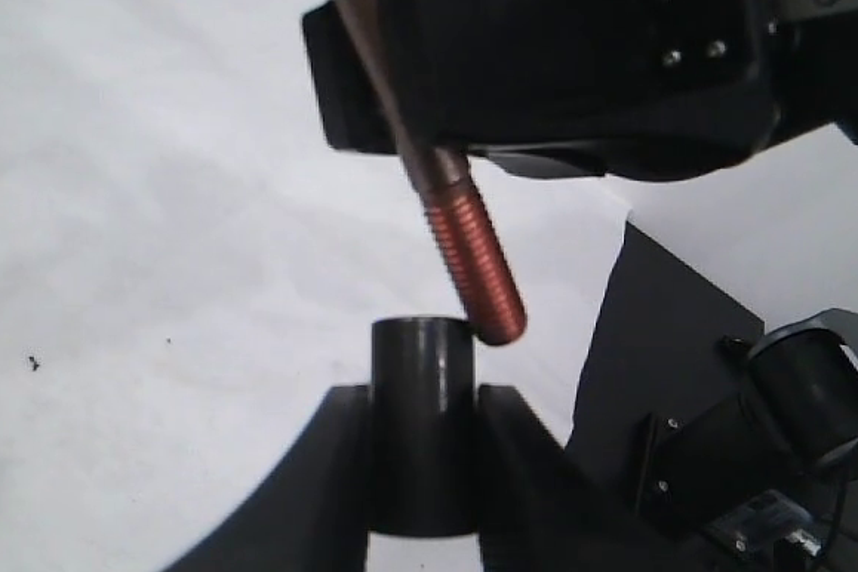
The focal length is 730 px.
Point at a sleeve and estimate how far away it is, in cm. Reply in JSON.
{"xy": [424, 424], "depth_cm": 10.6}
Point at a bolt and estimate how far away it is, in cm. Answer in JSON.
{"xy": [469, 257], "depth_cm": 11.5}
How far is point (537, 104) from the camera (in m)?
0.116
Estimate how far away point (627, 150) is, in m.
0.132
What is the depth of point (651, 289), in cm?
73.3
